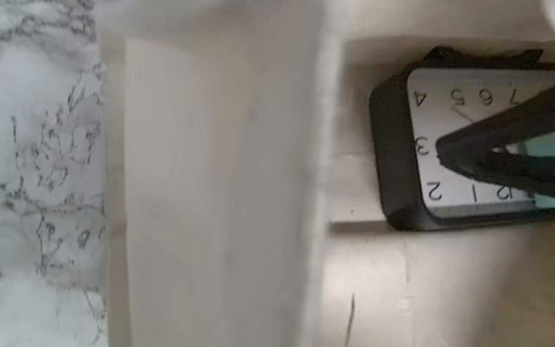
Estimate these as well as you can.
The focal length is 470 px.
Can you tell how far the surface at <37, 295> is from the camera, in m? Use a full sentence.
The z-distance from the camera to the surface at <37, 295> is 0.251 meters.
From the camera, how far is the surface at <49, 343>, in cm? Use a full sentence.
The distance between the lens and the surface at <49, 343> is 24.9 centimeters.
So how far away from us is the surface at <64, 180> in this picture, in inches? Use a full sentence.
Relative to the camera, the surface at <64, 180> sits at a depth of 10.4 inches.
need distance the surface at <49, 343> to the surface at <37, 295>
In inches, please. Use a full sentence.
The surface at <49, 343> and the surface at <37, 295> sit about 0.9 inches from each other.
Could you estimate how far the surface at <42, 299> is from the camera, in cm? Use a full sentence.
From the lens, the surface at <42, 299> is about 25.1 centimeters away.
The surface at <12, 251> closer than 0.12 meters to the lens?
No.
